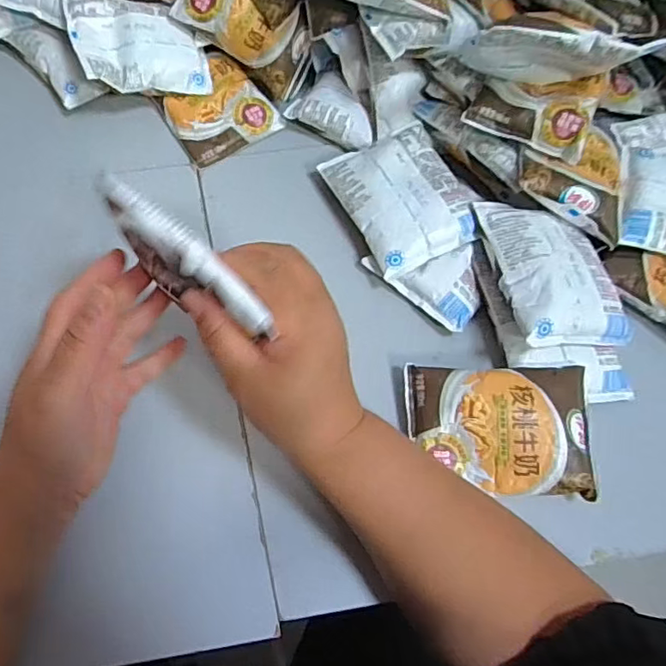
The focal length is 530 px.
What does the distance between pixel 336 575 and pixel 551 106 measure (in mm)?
393

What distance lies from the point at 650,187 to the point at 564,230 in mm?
88

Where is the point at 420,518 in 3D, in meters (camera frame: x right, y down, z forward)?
(0.047, 0.110, 0.315)

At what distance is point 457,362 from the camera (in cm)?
45.5

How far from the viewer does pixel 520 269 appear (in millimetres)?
441

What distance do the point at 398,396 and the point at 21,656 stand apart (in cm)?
31.0

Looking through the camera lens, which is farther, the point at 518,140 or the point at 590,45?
the point at 518,140

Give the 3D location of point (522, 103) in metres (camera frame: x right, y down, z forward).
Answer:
(0.140, -0.176, 0.470)

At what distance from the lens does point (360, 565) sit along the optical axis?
0.362 metres

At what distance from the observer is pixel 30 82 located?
494 mm

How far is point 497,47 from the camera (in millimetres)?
437

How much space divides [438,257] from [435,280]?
0.80 inches

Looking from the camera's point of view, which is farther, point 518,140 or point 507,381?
point 518,140

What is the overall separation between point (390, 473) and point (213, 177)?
31.8 centimetres

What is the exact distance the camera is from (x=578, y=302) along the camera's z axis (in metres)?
0.437

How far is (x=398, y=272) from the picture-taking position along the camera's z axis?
457 mm

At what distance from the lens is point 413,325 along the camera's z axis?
0.455 meters

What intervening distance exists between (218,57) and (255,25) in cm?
5.0

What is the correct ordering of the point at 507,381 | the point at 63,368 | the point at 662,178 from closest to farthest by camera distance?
the point at 63,368 → the point at 507,381 → the point at 662,178

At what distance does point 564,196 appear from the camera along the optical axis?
465 millimetres

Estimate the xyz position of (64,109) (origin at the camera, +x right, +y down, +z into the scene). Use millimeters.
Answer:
(-261, -215, 485)

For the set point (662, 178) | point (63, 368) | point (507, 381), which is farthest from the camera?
point (662, 178)

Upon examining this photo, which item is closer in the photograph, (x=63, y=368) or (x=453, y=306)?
(x=63, y=368)
